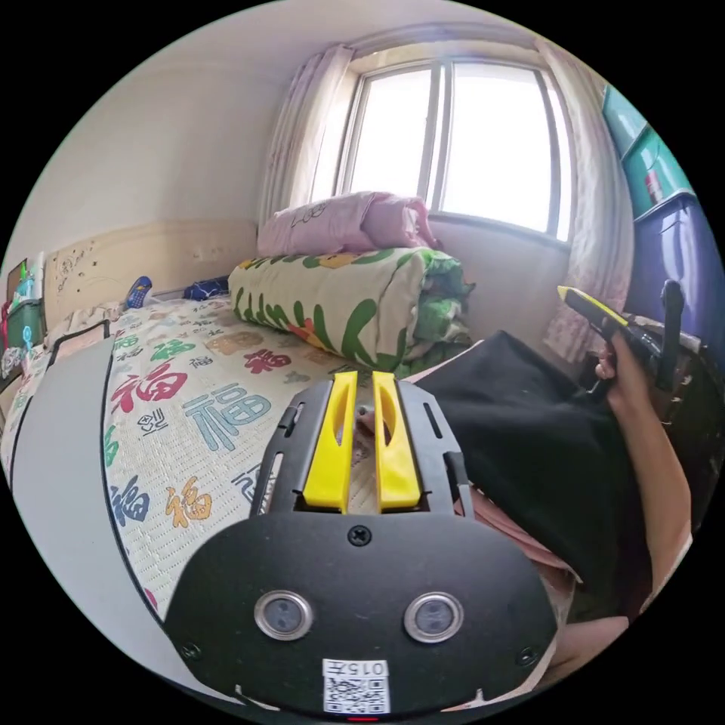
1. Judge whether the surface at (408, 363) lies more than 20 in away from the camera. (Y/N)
Y
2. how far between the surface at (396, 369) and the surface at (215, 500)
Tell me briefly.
About 30.9 in apart.
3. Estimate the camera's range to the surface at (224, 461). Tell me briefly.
18.6 in from the camera.
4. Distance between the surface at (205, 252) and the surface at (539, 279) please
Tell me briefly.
Around 165.7 in, point to point.
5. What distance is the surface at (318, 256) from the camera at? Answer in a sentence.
The depth is 45.6 in.
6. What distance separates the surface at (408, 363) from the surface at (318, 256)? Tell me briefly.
~32.7 in
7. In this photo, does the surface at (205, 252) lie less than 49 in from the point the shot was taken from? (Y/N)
N
